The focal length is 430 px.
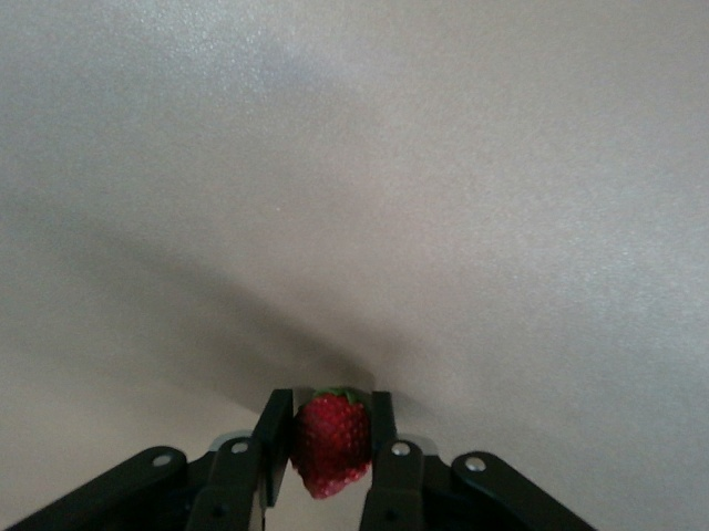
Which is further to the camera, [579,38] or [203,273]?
[203,273]

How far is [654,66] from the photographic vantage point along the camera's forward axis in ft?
0.42

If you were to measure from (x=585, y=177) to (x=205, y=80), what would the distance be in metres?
0.13

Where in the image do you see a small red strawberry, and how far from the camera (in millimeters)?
(330, 444), 136 millimeters

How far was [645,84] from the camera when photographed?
13.1cm

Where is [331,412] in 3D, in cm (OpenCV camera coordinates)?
(-0.9, 4.7, 14.1)

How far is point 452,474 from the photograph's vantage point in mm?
111

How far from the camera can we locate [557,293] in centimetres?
14.6

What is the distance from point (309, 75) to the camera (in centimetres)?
13.8

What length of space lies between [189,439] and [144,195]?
0.314ft

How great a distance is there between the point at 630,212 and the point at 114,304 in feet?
0.60

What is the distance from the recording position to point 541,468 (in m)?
0.16

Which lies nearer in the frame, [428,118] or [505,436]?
[428,118]

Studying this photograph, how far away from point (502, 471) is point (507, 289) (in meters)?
0.06

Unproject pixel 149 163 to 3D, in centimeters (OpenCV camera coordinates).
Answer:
(-7.2, -3.7, 14.7)

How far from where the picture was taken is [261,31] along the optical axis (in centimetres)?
13.6

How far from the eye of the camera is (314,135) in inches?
5.56
